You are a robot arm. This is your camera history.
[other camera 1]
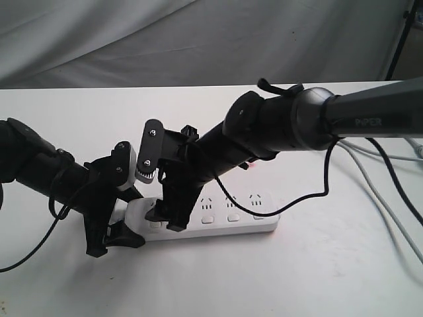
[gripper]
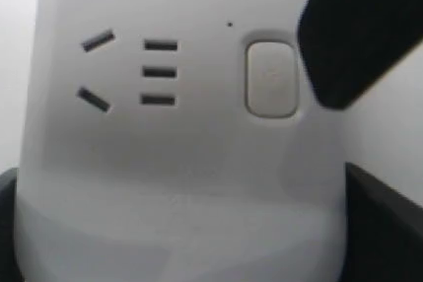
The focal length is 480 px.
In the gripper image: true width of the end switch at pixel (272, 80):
1 centimetre
